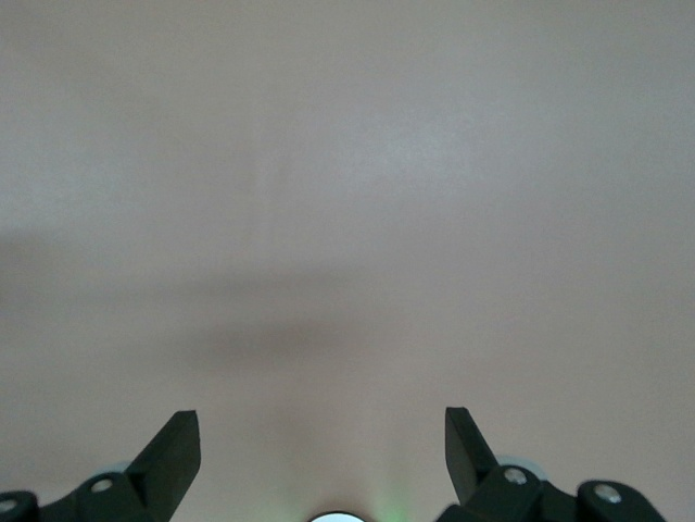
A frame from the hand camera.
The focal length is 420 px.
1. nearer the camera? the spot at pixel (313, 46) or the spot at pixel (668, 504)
The spot at pixel (313, 46).
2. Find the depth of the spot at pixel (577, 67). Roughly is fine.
618 mm.
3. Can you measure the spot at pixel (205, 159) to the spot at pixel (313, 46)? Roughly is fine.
235 mm.
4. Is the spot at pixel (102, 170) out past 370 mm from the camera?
Yes.
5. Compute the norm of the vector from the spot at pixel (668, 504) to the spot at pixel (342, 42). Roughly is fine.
934 mm.
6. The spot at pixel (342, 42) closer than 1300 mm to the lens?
Yes.
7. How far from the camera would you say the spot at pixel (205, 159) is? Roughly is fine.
648 mm.
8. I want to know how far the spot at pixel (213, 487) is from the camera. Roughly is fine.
730 mm.
